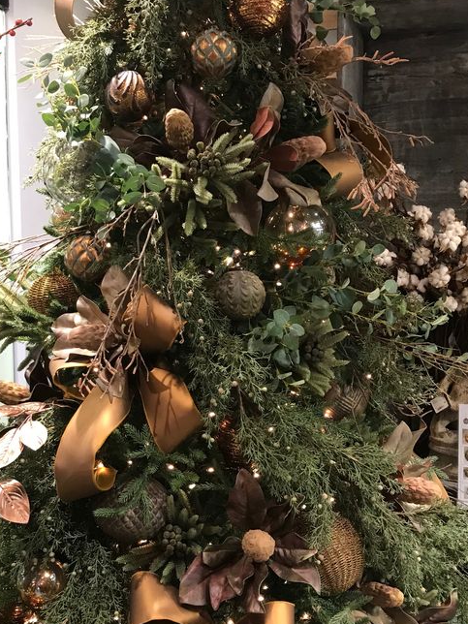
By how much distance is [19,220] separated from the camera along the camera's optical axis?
1.88 m

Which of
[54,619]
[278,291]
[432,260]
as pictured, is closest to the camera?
[54,619]

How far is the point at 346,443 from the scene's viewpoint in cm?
90

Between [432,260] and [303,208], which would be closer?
[303,208]

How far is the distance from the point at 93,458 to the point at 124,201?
0.97ft

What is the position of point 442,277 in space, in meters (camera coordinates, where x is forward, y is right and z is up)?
(1.82, 0.57, 0.09)

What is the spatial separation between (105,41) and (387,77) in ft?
5.09

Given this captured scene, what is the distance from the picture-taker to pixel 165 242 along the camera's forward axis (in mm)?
835

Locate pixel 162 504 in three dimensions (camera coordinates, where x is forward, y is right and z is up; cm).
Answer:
(78, -9, -23)

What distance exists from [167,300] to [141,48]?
326 millimetres

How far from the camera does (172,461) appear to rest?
0.82 m

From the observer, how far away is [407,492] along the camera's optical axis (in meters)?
0.95

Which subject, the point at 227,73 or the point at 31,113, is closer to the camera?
the point at 227,73

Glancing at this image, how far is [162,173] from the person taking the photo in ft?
2.73

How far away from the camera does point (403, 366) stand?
1040 millimetres

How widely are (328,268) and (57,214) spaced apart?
40 cm

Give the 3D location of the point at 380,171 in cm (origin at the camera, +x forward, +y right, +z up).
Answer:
(105, 23, 22)

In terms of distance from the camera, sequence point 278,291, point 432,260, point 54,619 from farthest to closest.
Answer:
point 432,260, point 278,291, point 54,619

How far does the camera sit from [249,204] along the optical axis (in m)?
0.80

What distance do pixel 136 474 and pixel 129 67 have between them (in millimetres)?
538

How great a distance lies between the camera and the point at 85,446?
72 centimetres

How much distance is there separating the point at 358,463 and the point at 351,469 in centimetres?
1
